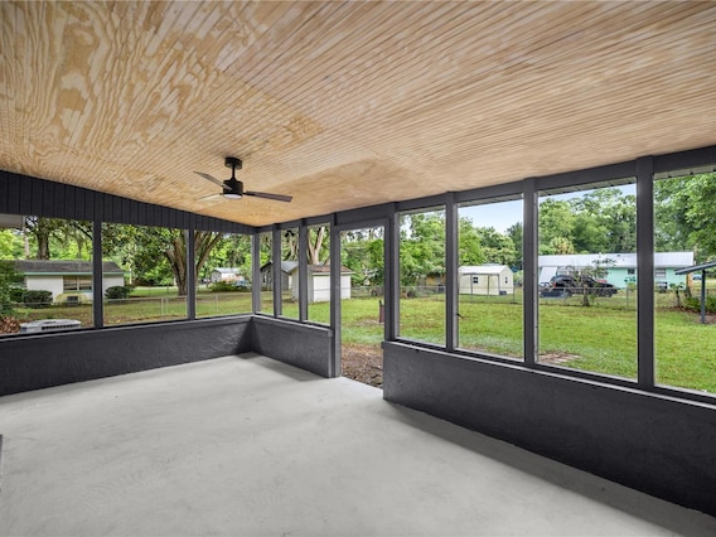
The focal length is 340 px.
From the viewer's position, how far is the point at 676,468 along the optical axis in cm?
238

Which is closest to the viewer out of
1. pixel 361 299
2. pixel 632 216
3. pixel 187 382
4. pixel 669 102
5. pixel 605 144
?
pixel 669 102

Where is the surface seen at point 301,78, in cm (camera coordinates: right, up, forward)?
(-33, 112, 202)

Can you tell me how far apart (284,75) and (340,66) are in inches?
14.4

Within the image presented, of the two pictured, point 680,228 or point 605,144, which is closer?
point 605,144

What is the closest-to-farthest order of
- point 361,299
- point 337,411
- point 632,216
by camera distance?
1. point 632,216
2. point 337,411
3. point 361,299

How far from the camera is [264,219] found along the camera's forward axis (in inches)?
257

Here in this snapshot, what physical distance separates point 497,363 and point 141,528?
3150 mm

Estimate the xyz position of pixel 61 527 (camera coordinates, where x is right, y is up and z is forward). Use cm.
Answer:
(-191, -167, 227)

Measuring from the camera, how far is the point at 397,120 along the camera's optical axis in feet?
8.01

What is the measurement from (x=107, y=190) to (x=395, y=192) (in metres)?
4.50

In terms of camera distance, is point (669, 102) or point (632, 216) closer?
point (669, 102)

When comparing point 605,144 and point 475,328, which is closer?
point 605,144

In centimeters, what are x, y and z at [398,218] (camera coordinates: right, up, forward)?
(58, 69, 466)

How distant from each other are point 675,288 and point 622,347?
72.1 inches

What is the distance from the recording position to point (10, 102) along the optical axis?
267 centimetres

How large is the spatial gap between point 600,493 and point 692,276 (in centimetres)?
206

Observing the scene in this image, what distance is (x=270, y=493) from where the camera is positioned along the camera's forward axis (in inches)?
102

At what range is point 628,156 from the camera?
2.68 meters

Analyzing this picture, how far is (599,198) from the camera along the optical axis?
10.8 feet

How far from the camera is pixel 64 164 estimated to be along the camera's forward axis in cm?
426

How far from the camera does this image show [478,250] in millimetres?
4192

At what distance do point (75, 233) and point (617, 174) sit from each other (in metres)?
8.53
